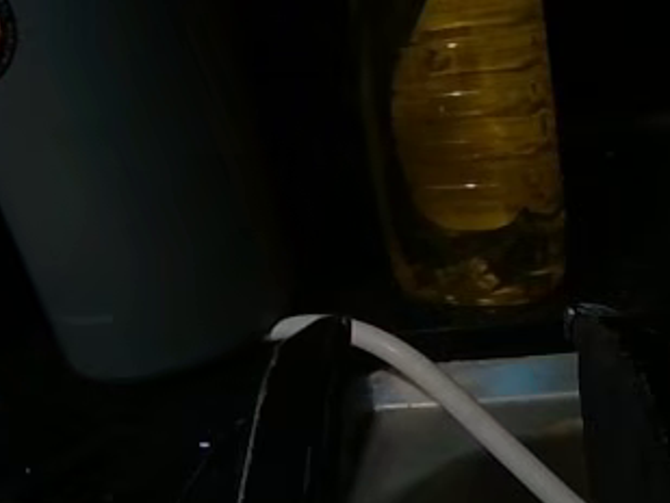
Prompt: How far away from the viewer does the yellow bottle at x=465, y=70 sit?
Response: 14.1 inches.

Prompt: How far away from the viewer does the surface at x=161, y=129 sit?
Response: 13.3 inches.

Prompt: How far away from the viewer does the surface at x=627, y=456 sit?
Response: 3.3 inches.

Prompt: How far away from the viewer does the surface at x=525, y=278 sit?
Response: 14.7 inches.

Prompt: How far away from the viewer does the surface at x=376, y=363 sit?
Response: 14.5 inches.

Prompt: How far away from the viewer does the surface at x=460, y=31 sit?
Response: 13.9 inches.

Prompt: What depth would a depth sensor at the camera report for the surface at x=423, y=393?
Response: 14.0 inches.

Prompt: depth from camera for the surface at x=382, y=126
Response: 14.8 inches.

